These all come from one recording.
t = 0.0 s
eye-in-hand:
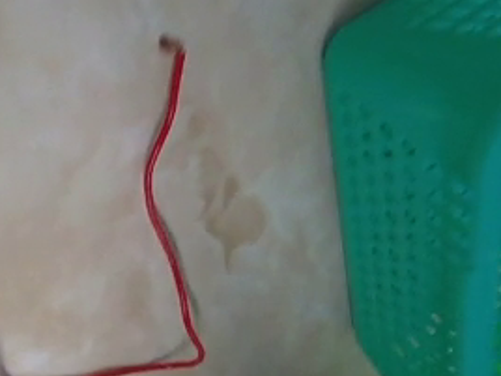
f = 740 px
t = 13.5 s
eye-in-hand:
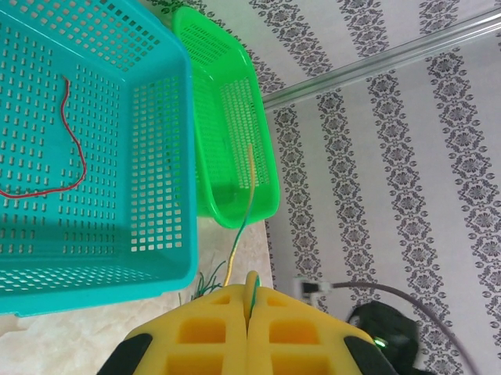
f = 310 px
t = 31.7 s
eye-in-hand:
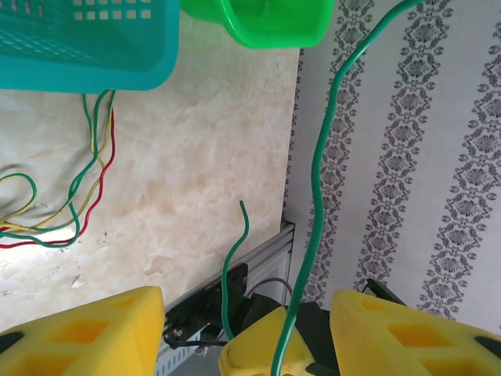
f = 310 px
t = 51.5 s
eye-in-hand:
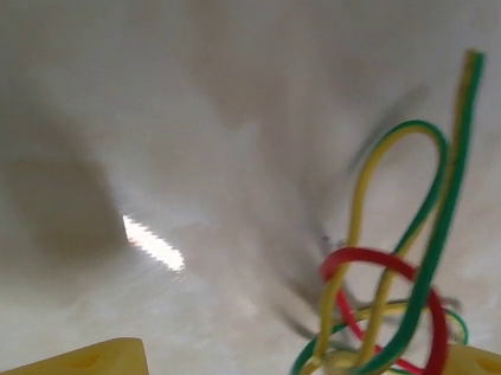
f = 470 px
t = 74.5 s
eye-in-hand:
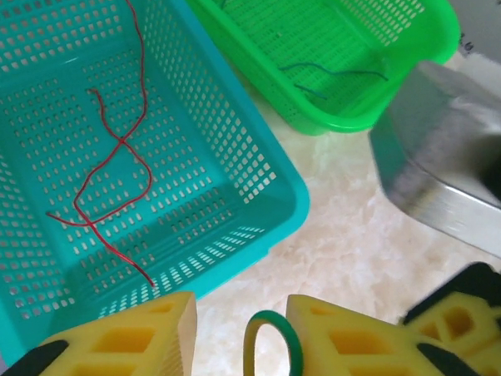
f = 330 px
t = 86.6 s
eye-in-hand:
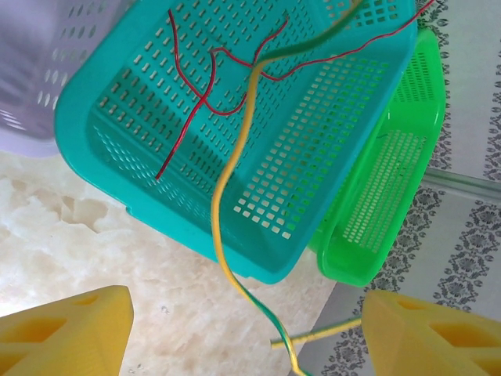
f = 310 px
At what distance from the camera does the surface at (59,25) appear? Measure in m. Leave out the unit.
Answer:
0.204
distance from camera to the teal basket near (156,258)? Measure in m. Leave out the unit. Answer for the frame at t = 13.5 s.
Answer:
0.393
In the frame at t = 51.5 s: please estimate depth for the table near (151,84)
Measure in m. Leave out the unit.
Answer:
0.088
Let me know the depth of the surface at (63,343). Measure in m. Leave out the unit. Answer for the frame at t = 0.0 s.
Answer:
0.268
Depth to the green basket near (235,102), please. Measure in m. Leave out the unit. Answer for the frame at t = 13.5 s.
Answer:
0.698
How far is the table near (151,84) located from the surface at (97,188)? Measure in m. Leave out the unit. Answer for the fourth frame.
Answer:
0.024
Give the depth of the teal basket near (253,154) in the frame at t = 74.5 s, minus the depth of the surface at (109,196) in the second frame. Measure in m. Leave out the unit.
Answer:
-0.093
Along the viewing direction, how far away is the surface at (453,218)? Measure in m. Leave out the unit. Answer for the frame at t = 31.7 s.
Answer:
0.579
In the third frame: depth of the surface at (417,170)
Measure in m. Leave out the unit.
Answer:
0.597
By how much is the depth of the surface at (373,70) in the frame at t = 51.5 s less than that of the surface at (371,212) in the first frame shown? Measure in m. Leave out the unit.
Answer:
0.202
